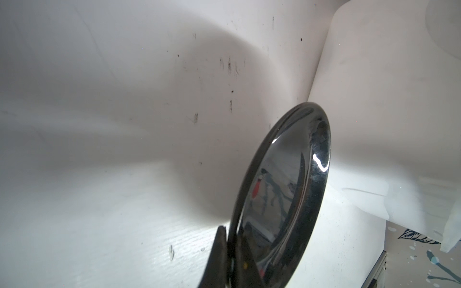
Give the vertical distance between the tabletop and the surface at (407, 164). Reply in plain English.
It's 11.2 centimeters up.

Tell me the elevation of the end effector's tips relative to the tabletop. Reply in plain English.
The drop is 5.7 centimeters.

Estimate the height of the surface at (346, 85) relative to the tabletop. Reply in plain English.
It's 5.4 centimeters up.

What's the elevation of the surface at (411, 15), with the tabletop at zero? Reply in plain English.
It's 9.9 centimeters up.

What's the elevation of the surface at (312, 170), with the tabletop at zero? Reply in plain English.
Its height is 4.5 centimeters.

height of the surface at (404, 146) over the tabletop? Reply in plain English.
Its height is 10.9 centimeters.

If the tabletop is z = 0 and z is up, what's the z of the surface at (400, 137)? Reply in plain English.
Its height is 10.6 centimeters.

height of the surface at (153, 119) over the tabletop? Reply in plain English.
Its height is 0.0 centimeters.

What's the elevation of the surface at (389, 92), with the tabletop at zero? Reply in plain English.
Its height is 9.4 centimeters.

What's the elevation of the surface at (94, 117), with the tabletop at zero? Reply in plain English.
Its height is 0.0 centimeters.

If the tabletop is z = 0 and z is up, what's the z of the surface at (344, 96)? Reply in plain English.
Its height is 5.5 centimeters.

